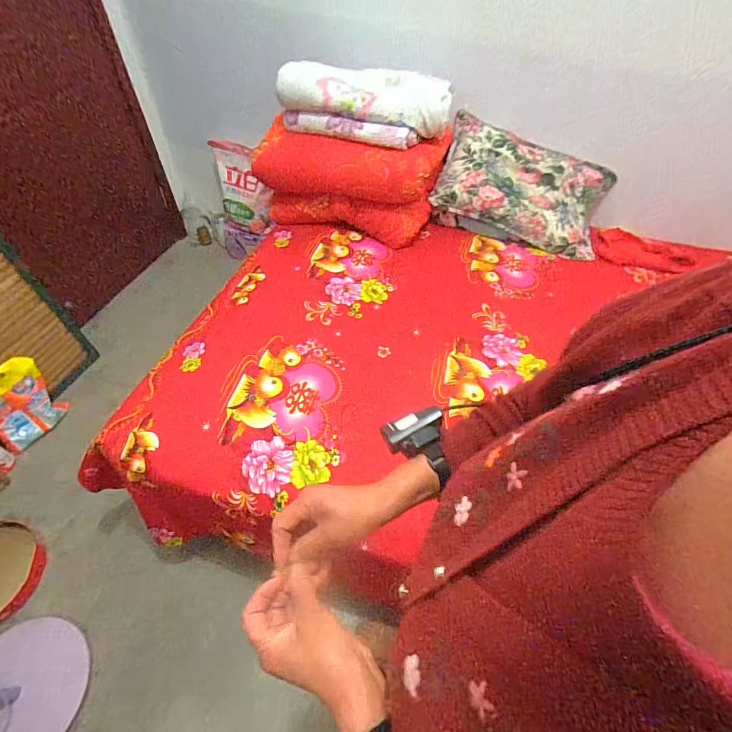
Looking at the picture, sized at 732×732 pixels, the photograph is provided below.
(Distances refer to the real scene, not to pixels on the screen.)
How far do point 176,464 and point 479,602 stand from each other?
2.750ft

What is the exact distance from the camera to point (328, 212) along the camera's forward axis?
1.353 m

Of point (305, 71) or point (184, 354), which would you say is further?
point (305, 71)

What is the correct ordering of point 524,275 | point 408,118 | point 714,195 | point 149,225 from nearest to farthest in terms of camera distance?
point 408,118 < point 524,275 < point 714,195 < point 149,225

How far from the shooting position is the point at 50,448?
139.9 centimetres

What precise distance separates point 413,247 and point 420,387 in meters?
0.592

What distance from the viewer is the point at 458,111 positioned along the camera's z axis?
1.363m

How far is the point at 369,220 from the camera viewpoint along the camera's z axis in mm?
1336

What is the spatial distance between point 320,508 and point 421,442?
0.403 ft

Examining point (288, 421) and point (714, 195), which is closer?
point (288, 421)

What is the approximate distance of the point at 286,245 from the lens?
4.478 feet

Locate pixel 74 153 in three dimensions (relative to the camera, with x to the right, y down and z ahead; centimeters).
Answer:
(-122.6, -89.4, 163.3)

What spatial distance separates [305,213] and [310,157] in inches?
7.28

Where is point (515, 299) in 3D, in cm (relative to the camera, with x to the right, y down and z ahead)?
(48.5, -21.5, 125.7)

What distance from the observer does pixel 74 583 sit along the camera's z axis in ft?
3.525

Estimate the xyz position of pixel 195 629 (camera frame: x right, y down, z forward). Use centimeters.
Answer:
(-50.4, 77.6, 114.4)

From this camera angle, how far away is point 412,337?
3.717 ft

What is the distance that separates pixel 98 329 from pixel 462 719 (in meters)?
1.891

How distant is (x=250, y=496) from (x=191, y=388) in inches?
12.68

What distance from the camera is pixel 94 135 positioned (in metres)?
1.621

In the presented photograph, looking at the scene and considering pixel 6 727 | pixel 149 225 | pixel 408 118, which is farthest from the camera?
pixel 149 225

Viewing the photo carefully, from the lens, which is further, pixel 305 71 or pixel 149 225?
pixel 149 225

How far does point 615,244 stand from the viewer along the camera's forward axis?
144.8 cm
